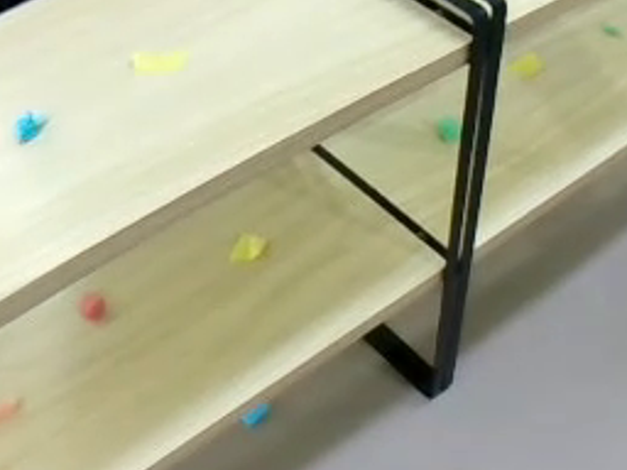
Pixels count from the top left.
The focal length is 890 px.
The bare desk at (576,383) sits 27.5 inches from the camera.
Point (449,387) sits 27.6 inches from the camera.
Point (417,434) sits 26.5 inches from the camera.
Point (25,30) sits 18.5 inches from the camera.
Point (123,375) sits 20.8 inches from the camera.
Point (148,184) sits 15.1 inches from the camera.
